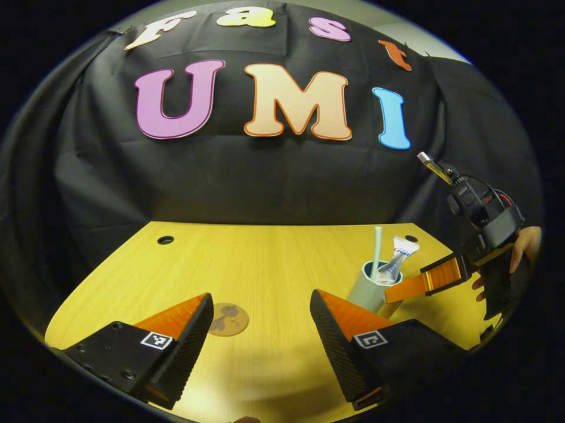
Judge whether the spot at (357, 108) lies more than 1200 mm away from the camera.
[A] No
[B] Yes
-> A
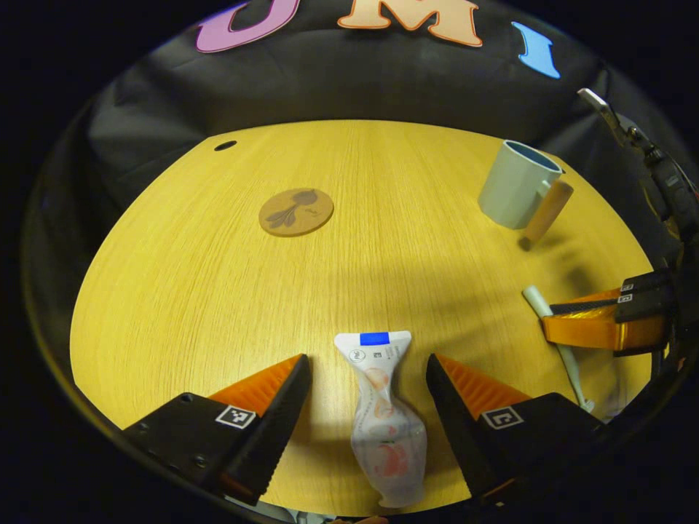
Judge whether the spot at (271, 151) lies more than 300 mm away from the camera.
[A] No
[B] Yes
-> B
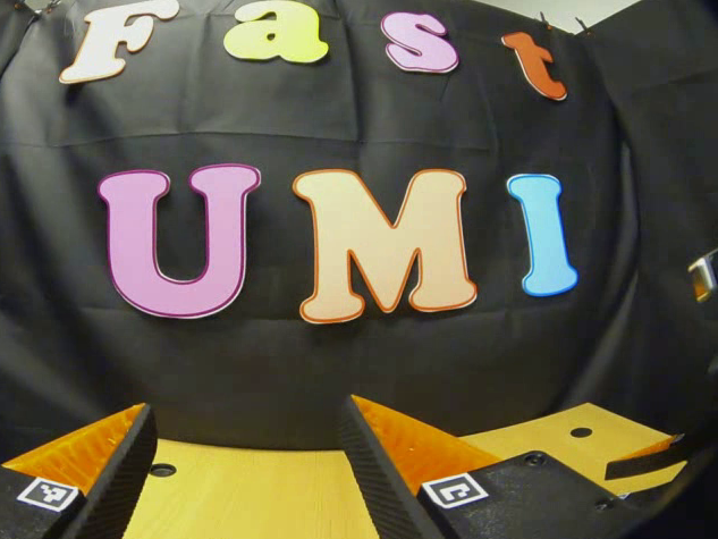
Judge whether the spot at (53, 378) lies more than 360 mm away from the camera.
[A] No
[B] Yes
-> B
